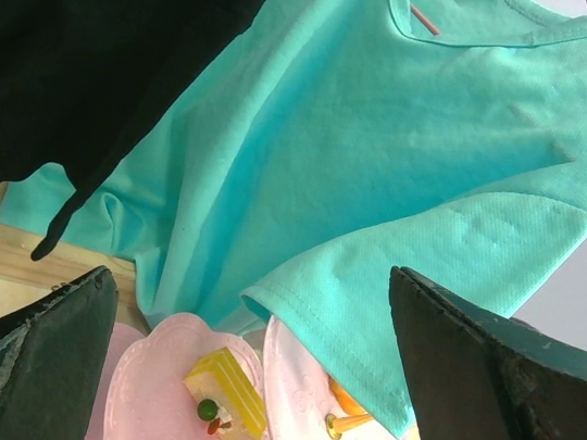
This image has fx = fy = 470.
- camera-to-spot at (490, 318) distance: 10 cm
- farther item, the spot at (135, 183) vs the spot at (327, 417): the spot at (135, 183)
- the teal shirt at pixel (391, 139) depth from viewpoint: 31 cm
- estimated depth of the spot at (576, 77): 26 cm
